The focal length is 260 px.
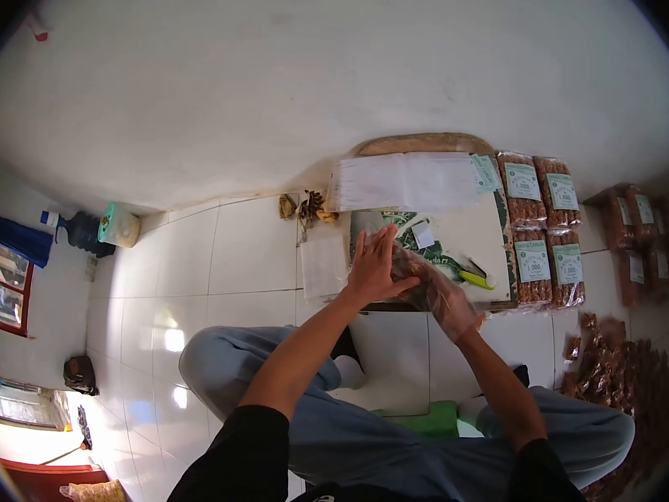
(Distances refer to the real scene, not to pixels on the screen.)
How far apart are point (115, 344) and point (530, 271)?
191.2 cm

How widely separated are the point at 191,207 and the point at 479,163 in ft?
3.991

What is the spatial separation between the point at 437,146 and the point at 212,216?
3.113 ft

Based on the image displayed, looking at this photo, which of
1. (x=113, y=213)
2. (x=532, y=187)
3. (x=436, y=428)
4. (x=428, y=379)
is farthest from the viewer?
(x=113, y=213)

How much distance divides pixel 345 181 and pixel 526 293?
539 millimetres

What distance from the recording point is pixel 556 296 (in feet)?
1.475

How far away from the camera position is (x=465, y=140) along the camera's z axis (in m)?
0.539

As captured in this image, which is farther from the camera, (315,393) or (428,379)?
(428,379)

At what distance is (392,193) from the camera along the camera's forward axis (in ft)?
2.008

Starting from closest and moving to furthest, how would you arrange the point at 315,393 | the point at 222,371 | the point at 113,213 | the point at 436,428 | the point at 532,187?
the point at 222,371
the point at 315,393
the point at 436,428
the point at 532,187
the point at 113,213

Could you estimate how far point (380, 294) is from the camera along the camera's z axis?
1.642 ft

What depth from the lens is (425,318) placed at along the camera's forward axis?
655 mm

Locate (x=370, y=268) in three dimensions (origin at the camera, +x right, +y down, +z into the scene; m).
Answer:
(0.072, 0.034, 0.515)

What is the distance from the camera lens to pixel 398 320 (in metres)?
0.677

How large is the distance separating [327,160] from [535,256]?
0.622 m

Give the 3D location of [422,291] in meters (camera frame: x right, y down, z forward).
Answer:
(0.171, 0.077, 0.476)

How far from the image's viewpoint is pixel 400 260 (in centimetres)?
53.4

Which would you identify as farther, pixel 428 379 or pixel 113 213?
pixel 113 213

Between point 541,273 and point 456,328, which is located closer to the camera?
point 456,328

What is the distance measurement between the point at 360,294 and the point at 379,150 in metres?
0.374

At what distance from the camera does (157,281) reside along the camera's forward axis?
1.046m

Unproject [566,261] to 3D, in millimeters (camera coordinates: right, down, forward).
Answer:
(582, 19, 444)

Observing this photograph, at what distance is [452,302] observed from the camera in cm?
42.1
